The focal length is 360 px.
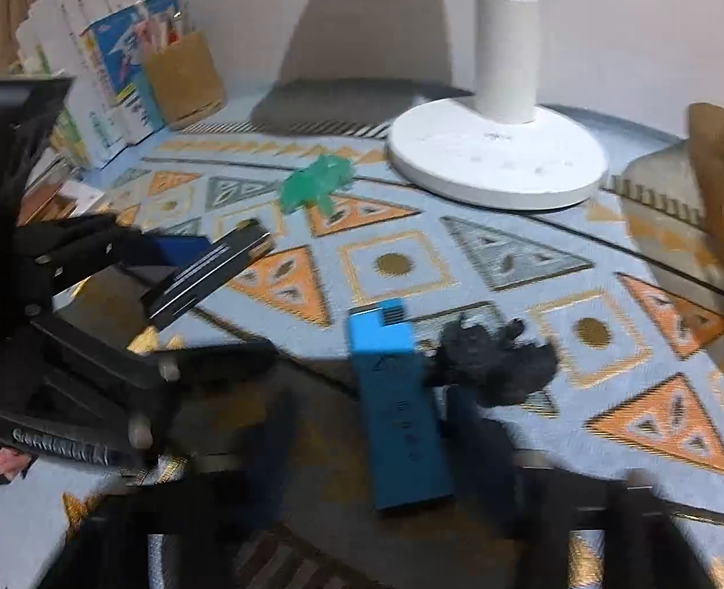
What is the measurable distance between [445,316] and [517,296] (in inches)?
1.40

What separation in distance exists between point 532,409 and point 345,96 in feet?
1.16

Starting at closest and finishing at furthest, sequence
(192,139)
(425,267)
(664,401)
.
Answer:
(664,401)
(425,267)
(192,139)

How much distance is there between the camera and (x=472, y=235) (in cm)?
17.8

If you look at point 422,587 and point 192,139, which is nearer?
point 422,587

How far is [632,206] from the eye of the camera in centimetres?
17.8

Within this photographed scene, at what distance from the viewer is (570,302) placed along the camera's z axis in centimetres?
14.2

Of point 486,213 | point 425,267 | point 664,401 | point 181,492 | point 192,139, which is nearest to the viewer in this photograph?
point 181,492

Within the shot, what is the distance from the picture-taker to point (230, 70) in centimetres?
41.1

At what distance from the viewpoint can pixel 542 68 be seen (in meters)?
0.24

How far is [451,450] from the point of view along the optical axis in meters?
0.11

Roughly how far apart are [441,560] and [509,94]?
0.892ft

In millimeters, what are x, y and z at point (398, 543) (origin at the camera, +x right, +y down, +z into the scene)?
(11, 79, 93)

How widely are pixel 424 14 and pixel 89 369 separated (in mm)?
363

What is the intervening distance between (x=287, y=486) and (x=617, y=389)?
0.13m

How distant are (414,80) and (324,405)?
0.33 m

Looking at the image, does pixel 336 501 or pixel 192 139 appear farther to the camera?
pixel 192 139

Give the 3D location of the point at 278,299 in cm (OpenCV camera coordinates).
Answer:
(-4.0, 0.2, 16.8)

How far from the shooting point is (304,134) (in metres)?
0.29

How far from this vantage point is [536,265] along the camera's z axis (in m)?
0.16

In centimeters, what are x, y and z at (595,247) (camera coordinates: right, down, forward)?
(12.6, -2.6, 16.1)

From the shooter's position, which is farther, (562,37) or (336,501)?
(562,37)

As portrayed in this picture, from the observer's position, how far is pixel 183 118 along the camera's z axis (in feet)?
1.27
